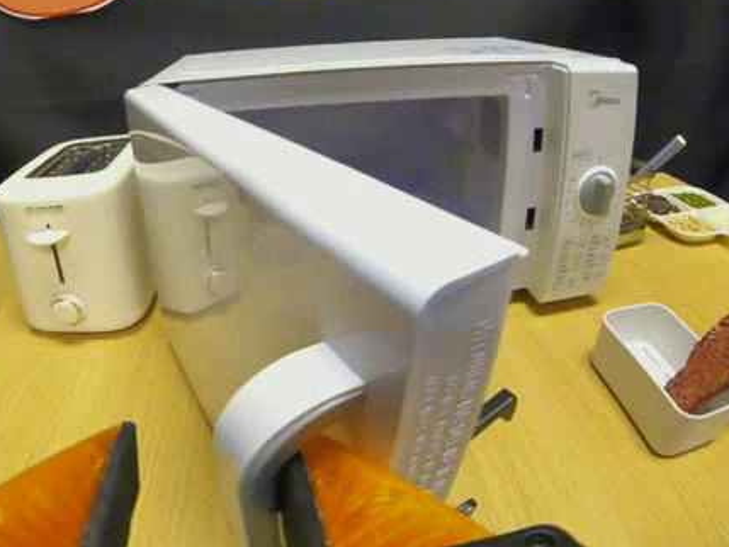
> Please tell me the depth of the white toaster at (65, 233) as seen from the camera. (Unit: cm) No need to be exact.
About 38 cm
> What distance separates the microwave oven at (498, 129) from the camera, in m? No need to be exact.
About 0.44 m
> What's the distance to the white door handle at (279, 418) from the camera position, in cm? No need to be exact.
About 13 cm
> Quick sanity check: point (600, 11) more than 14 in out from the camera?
Yes
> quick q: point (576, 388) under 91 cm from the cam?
Yes
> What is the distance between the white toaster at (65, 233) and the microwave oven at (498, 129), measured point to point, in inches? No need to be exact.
About 15 in
